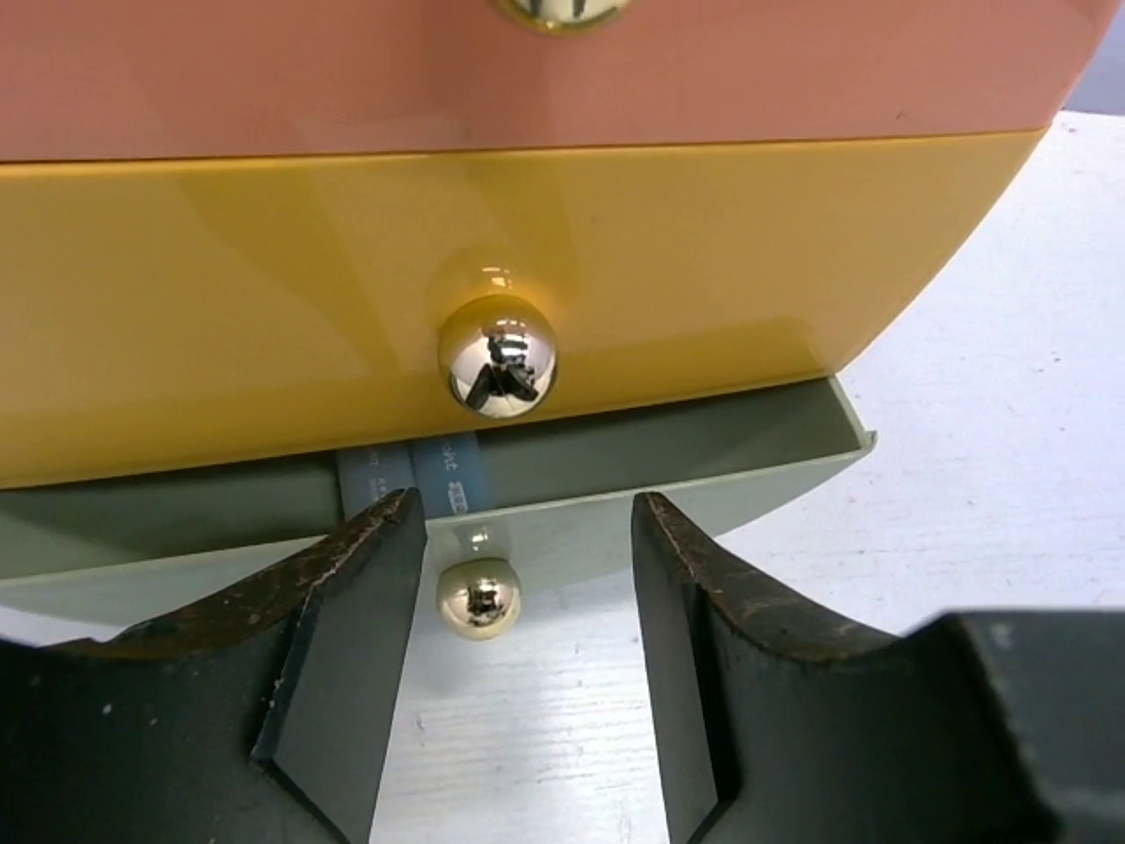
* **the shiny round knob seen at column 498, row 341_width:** 21 mm
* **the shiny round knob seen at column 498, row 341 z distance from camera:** 120 mm
